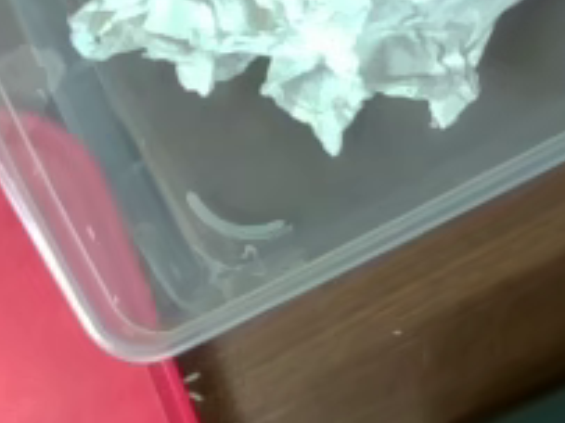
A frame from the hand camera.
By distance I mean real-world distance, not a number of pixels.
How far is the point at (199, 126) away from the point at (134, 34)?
2 in
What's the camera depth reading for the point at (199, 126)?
14 in
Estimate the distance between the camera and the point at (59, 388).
14 in
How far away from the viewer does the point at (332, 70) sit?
12 in
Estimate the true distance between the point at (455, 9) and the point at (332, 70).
2 in
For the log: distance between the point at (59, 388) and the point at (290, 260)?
4 in
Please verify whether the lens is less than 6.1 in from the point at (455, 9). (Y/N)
N
